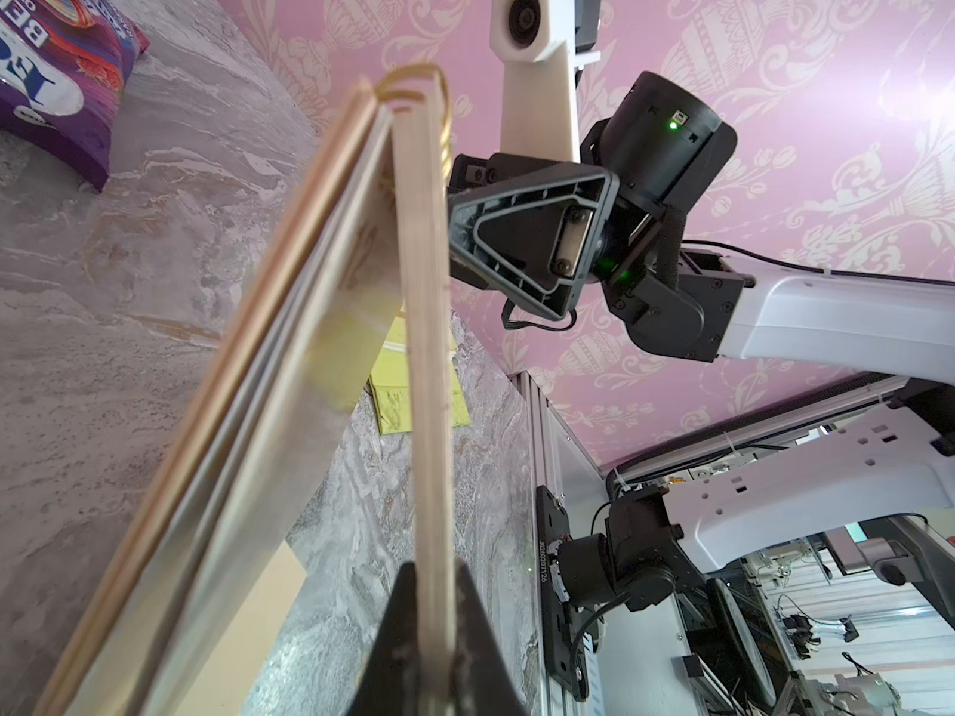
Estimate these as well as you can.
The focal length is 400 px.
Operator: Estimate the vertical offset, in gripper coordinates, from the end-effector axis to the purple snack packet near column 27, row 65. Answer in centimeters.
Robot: 11.7 centimeters up.
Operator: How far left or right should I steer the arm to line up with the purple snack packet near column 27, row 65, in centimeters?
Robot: 20.0 centimeters left.
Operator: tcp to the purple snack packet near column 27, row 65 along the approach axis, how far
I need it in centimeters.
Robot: 17.3 centimeters.
